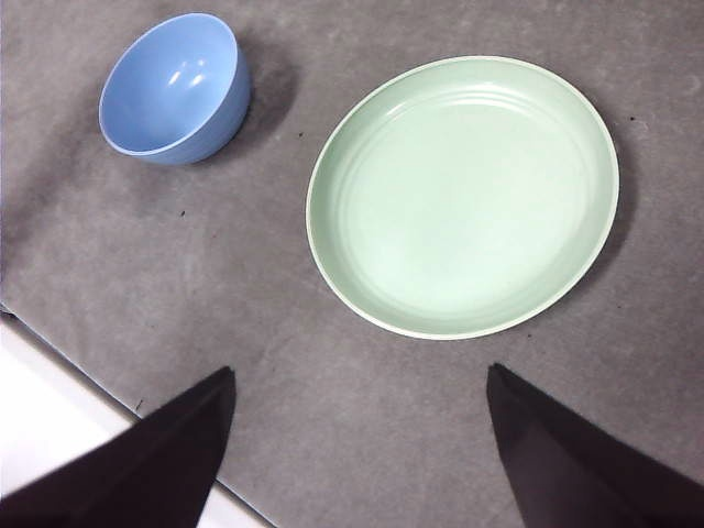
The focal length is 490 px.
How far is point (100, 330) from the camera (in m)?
0.418
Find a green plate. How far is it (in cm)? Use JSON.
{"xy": [462, 197], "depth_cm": 34.4}
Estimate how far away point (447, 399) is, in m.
0.308
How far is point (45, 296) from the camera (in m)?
0.453
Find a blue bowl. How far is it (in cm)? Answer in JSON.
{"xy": [174, 89], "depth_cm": 46.1}
